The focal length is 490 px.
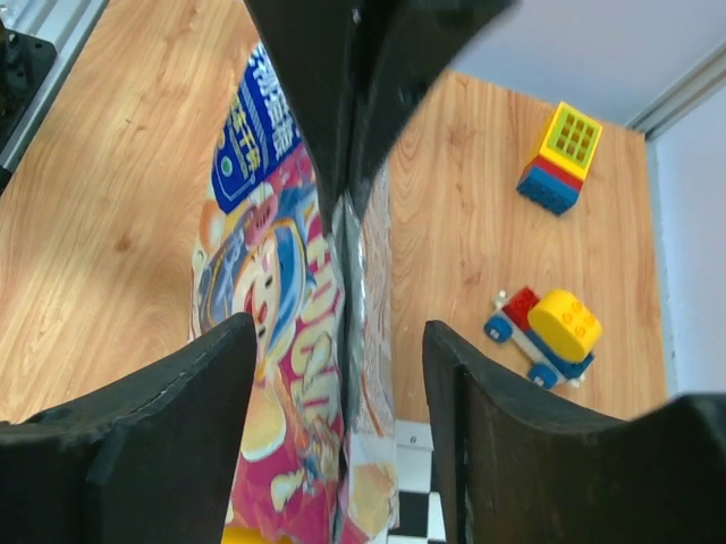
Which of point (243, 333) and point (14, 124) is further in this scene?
point (14, 124)

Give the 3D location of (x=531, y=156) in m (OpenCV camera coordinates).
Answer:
(0.210, -0.144, 0.609)

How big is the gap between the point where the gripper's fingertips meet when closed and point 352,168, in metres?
0.050

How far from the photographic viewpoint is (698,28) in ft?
1.901

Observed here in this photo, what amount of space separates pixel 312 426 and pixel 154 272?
0.324 metres

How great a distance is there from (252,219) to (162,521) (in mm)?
225

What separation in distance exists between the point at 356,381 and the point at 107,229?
38.0cm

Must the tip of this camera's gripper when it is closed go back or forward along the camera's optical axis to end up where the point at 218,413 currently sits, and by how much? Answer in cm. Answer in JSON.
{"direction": "back", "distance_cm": 3.9}

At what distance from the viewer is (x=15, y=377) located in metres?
0.387

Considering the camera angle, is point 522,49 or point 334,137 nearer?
point 334,137

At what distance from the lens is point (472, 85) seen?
63.8cm

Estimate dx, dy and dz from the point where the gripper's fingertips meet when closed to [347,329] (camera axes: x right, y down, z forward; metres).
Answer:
(0.003, 0.002, 0.016)

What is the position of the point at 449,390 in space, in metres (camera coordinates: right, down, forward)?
(0.019, 0.026, 0.106)

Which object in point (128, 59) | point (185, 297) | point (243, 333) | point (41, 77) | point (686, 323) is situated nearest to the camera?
point (243, 333)

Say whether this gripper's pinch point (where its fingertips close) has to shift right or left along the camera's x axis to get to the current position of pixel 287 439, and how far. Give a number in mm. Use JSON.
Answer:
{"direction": "left", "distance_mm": 23}

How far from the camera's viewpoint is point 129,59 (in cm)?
52.2

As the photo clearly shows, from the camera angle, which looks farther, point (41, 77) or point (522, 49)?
point (522, 49)

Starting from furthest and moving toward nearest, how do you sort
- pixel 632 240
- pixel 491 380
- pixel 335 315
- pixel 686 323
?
pixel 632 240, pixel 686 323, pixel 335 315, pixel 491 380

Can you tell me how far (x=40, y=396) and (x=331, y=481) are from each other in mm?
333

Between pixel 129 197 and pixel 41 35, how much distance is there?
21.5 centimetres

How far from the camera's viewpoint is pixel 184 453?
8.9 centimetres

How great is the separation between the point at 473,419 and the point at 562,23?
0.657 metres

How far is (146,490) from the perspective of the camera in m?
0.073

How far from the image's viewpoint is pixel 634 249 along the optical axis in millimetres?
605

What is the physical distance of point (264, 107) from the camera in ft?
0.956

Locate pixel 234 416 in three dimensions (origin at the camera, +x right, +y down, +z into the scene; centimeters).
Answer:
(-3.3, 3.7, 12.3)

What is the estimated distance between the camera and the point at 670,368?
1.824ft
